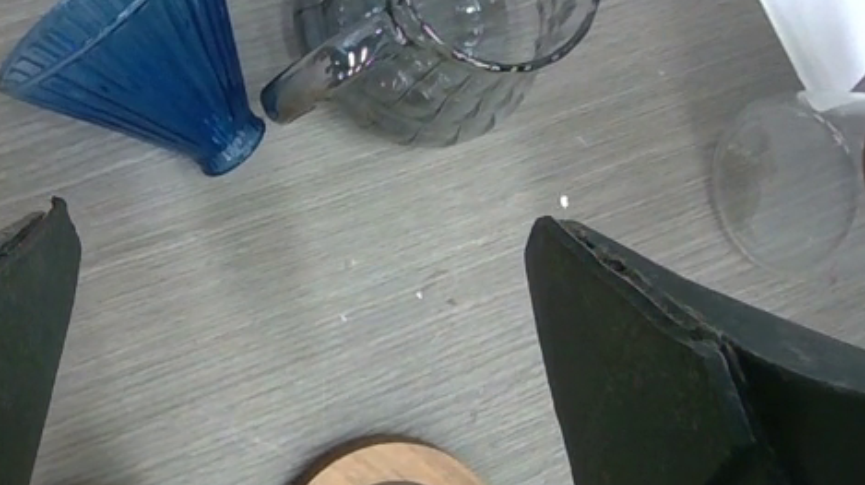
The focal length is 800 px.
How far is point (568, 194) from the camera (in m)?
0.36
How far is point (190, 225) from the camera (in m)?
0.32
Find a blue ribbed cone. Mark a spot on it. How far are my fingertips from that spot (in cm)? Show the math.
Where the fingertips would meet: pixel (305, 233), depth ~ 14.9 cm
Blue ribbed cone: pixel (124, 59), depth ~ 27.5 cm
Ahead = object depth - fingertip depth = 27.5 - 14.9 = 12.6 cm
Right of the fingertips ~ -6.5 cm
Down from the fingertips ~ -4.4 cm
Total distance = sqrt(ahead**2 + right**2 + down**2) = sqrt(12.6**2 + (-6.5)**2 + (-4.4)**2) = 14.8 cm
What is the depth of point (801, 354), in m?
0.08
